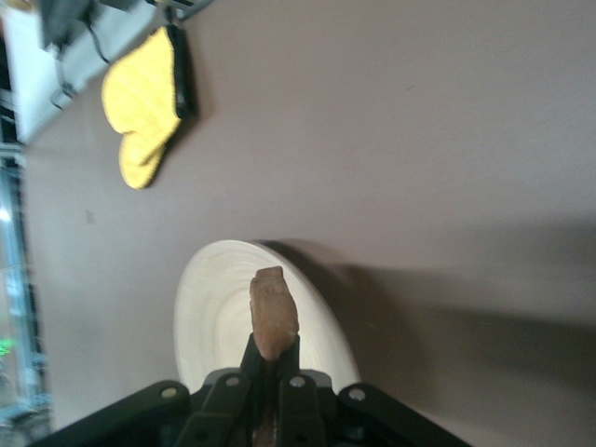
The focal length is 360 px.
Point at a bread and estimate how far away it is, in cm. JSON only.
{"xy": [274, 311], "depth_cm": 16.2}
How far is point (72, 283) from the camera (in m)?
0.96
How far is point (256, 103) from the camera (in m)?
0.40
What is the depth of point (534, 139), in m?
0.23
